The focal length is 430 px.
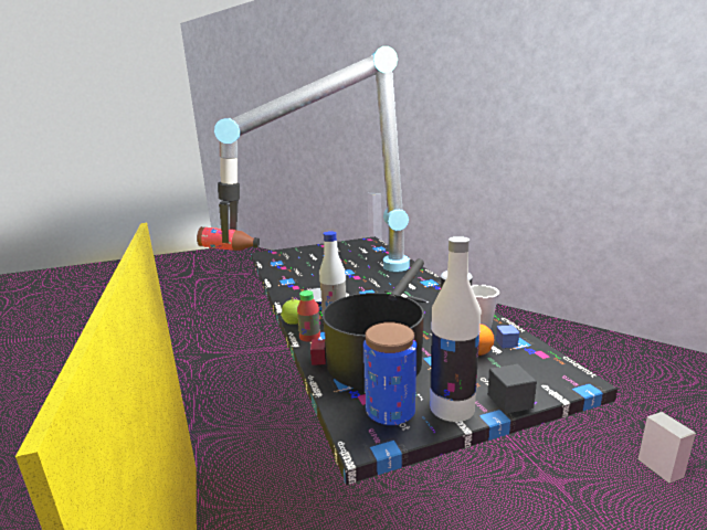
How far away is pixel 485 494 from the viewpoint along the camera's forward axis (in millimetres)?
1694

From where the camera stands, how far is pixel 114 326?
860 millimetres

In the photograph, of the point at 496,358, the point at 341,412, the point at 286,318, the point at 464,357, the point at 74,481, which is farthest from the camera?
the point at 286,318

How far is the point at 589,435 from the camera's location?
1.97 meters

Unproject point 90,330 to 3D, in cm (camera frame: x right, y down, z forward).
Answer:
(-44.6, 11.1, 73.2)

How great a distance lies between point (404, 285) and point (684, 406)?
6.633 feet

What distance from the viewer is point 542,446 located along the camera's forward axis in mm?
1920

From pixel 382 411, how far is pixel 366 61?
0.95 meters

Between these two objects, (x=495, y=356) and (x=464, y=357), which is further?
(x=495, y=356)

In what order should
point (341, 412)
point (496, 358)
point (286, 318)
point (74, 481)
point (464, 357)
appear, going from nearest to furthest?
point (74, 481)
point (464, 357)
point (341, 412)
point (496, 358)
point (286, 318)

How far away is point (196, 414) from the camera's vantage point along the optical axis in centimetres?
222.7

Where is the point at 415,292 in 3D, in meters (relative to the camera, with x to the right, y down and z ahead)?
(0.179, 0.077, 1.237)

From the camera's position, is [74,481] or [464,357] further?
[464,357]

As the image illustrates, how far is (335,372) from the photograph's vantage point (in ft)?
2.73

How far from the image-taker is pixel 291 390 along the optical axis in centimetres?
239.4

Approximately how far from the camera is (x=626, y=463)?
181.3cm

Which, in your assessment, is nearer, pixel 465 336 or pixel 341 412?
pixel 465 336

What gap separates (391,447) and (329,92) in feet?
3.10

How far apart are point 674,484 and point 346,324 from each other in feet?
5.44

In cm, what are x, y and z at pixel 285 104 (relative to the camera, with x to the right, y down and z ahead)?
(-18.7, -44.2, 118.8)

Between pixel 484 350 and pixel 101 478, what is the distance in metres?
0.70

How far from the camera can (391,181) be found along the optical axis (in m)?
1.32

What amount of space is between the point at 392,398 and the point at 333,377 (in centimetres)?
18.9
